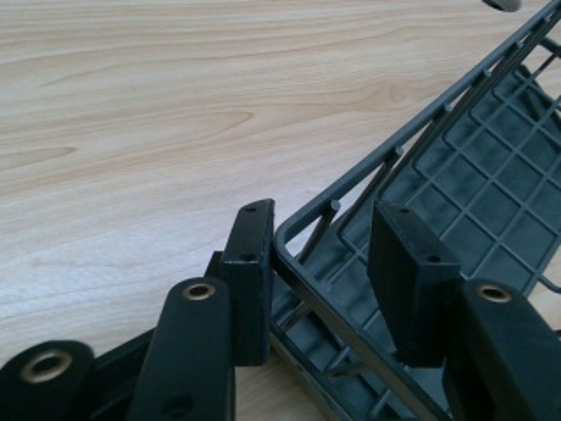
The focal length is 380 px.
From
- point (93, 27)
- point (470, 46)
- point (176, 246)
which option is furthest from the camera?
point (470, 46)

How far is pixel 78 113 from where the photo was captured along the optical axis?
212mm

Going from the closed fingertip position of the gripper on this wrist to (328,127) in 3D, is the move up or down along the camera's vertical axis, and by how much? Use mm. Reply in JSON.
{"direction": "up", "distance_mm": 60}

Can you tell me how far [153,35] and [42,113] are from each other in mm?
87

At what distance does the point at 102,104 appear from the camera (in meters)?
0.22

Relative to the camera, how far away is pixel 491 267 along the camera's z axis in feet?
0.67

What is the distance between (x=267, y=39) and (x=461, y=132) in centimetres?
14.6

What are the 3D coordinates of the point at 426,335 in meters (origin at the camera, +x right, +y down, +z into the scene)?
(0.029, 0.025, 0.076)

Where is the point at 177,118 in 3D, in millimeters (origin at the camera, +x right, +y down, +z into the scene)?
(-60, -54, 222)

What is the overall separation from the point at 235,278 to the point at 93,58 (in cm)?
21.5

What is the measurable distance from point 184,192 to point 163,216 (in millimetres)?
18

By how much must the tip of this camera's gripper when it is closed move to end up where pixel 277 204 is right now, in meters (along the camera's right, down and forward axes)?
(-0.013, -0.011, 0.095)

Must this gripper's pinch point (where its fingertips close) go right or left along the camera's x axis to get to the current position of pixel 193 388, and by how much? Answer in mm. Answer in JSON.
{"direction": "left", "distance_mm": 23}

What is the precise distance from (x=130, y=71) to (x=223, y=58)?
0.193ft

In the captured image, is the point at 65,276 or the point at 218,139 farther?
the point at 218,139

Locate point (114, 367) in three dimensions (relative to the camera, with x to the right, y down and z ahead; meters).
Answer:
(-0.027, 0.026, 0.062)

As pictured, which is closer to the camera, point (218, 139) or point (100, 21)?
point (218, 139)

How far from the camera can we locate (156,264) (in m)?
0.18

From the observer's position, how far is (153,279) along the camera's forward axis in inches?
7.02

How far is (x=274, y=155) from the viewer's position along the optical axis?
22.3 centimetres

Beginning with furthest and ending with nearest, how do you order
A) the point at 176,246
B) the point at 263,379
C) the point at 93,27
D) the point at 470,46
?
the point at 470,46, the point at 93,27, the point at 176,246, the point at 263,379

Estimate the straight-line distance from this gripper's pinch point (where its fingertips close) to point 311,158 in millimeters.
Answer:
120

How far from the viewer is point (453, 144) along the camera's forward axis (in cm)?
22.9

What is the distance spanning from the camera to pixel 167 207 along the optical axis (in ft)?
0.64

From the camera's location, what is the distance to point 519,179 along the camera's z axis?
0.778 feet

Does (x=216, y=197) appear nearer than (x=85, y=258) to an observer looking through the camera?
No

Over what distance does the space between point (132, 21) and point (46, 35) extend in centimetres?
5.2
